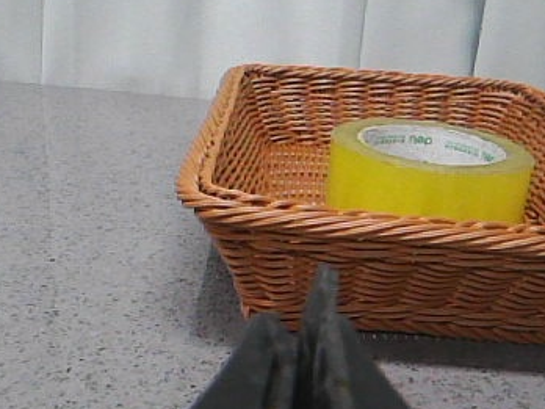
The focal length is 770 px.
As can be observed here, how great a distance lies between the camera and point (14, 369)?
0.999ft

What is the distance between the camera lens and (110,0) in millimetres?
757

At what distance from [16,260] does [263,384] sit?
1.075ft

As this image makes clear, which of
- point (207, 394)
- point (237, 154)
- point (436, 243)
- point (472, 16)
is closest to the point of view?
point (207, 394)

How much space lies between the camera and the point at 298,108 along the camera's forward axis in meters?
0.60

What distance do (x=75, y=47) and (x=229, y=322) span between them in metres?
0.51

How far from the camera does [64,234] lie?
432 mm

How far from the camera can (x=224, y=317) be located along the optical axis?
353 mm

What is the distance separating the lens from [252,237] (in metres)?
0.30

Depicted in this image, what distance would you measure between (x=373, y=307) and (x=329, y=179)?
0.11m

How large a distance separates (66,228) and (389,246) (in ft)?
0.70

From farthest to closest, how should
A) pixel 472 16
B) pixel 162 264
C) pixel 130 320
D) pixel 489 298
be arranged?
pixel 472 16, pixel 162 264, pixel 130 320, pixel 489 298

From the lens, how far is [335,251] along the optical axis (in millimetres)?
302

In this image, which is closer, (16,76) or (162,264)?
(162,264)

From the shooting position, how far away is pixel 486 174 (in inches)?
14.74

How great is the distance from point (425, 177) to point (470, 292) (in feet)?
0.24

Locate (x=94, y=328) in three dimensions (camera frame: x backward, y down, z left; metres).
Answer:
(-0.337, 0.053, 0.076)

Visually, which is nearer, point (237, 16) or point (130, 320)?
point (130, 320)

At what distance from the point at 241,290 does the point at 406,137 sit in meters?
0.17

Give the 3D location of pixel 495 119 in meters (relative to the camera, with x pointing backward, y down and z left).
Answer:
(-0.598, -0.067, -0.176)

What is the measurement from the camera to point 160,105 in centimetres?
74.8

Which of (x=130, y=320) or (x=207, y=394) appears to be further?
(x=130, y=320)

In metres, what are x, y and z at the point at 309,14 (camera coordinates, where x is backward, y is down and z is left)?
(-0.757, -0.187, -0.036)
